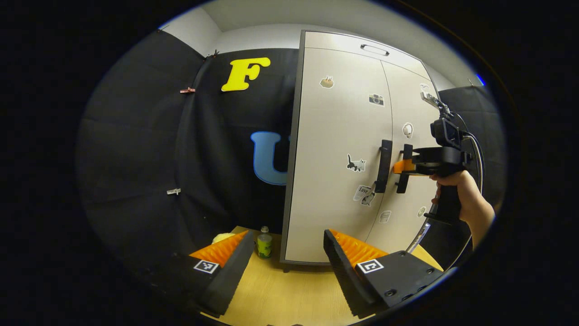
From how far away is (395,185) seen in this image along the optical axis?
12.67 inches

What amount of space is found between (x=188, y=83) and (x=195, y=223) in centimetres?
113.4

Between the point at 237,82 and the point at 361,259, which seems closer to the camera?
the point at 361,259

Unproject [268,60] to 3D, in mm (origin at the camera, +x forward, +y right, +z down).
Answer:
(684, -129, -757)

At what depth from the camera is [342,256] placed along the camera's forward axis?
0.085m

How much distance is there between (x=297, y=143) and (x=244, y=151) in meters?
0.488

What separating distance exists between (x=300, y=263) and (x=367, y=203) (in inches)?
13.43

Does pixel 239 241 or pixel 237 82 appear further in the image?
pixel 237 82

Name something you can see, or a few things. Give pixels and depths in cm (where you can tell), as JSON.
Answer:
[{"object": "floor", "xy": [289, 294]}, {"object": "slim handle", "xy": [374, 49]}, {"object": "pale double-door shoe cabinet", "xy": [337, 136], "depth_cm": 33.6}, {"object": "small green-labelled bottle", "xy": [264, 243], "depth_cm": 51.5}]

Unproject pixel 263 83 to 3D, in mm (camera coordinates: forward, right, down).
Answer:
(708, -149, -536)

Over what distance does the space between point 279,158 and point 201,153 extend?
0.484 meters

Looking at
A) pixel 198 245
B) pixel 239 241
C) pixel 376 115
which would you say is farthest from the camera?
pixel 198 245

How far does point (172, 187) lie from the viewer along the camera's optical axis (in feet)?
2.295

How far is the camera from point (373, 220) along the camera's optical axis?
347 millimetres

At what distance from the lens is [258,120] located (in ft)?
2.412

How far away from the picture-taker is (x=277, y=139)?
29.00 inches

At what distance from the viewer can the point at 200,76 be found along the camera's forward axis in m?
0.702

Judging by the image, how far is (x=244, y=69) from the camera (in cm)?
69.8
